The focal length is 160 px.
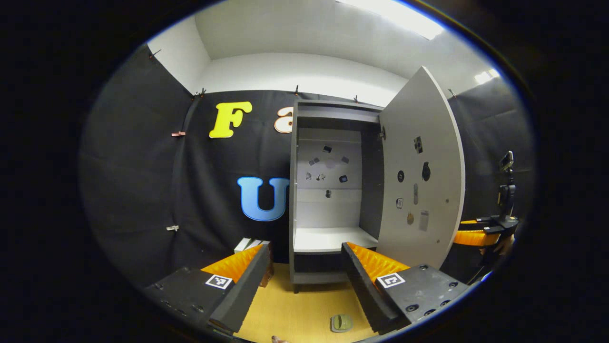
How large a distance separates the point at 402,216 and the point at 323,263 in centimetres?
47.9

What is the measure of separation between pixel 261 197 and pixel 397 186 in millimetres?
748

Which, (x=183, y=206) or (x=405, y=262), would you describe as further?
(x=183, y=206)

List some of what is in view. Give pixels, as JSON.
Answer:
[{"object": "yellow table", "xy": [295, 309]}, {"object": "grey cabinet", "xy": [329, 119]}]

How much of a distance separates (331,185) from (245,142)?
2.041 ft

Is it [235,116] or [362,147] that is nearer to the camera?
[362,147]

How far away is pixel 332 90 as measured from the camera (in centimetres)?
115.0

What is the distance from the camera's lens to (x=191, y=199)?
0.806m

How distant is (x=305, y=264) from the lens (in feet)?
2.050

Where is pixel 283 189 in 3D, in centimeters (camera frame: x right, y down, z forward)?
(-12.2, 11.6, 93.5)

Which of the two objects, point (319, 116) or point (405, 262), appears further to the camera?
point (319, 116)

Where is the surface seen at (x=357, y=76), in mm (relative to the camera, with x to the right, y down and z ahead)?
(583, -1174, 1238)

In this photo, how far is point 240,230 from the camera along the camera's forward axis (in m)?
0.849

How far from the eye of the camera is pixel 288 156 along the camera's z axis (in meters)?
0.966

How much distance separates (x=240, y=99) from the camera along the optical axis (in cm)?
95.8

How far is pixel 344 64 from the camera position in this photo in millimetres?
1255

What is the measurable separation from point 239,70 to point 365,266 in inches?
66.72

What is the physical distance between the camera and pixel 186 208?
78.9 centimetres
